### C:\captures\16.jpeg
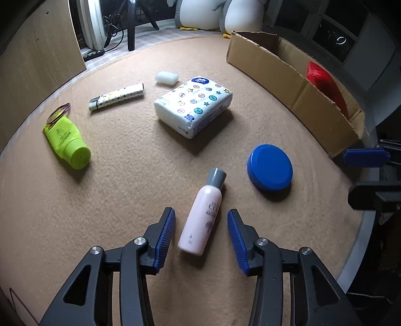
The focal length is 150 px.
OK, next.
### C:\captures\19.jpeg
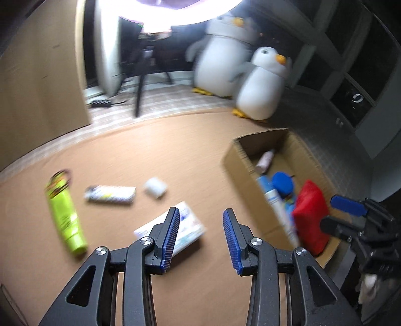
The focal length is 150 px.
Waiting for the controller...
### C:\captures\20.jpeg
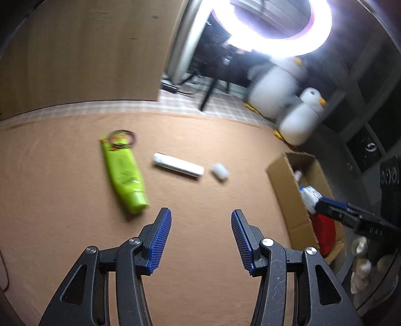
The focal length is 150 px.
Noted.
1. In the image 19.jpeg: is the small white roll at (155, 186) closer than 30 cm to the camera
yes
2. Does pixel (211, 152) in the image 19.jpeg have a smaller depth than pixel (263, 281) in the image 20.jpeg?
no
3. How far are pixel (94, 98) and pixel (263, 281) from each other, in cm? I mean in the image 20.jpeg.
42.4 cm
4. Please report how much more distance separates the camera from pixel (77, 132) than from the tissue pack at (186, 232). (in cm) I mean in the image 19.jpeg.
7.7 cm
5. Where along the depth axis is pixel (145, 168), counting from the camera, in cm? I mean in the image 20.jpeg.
24.0 cm
